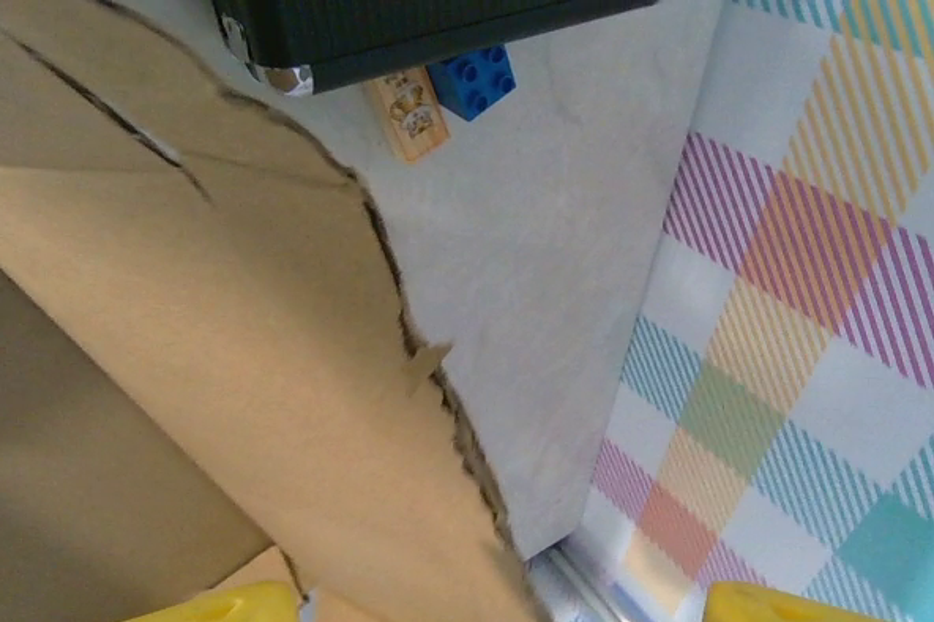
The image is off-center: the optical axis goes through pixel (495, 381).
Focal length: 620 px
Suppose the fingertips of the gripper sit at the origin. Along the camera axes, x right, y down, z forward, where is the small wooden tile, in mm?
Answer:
[-46, -169, 215]
